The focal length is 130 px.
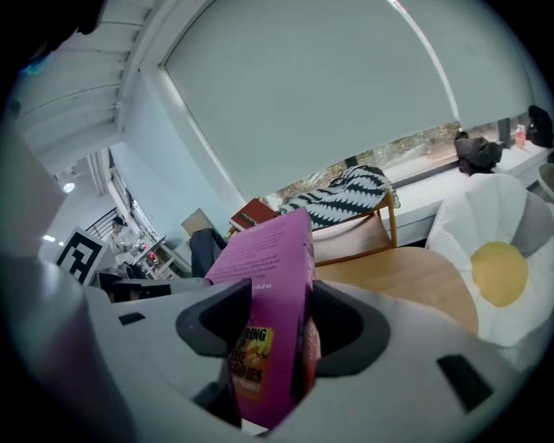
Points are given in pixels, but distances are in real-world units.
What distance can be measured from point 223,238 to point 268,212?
0.748 m

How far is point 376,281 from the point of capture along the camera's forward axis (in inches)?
14.62

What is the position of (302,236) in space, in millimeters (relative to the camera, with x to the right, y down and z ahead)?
(21, 18, 124)

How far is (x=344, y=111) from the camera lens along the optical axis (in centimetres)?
57.5

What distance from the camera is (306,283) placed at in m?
0.095

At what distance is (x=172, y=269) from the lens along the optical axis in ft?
6.189

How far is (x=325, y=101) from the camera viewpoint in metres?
0.579

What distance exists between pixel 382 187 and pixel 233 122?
1015 millimetres

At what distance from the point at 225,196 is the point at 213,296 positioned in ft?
3.534

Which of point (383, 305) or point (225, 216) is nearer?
point (383, 305)

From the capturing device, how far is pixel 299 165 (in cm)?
85.4

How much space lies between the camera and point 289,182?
3.102 ft

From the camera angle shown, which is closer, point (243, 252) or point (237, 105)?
point (243, 252)

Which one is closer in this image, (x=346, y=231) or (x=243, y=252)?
(x=243, y=252)

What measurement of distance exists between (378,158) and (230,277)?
1161mm

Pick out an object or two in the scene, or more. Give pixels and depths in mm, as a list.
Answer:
- book [270,303]: 93 mm

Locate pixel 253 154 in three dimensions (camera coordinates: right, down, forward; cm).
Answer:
(-20.7, -47.4, 90.9)

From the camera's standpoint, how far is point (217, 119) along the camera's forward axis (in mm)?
821
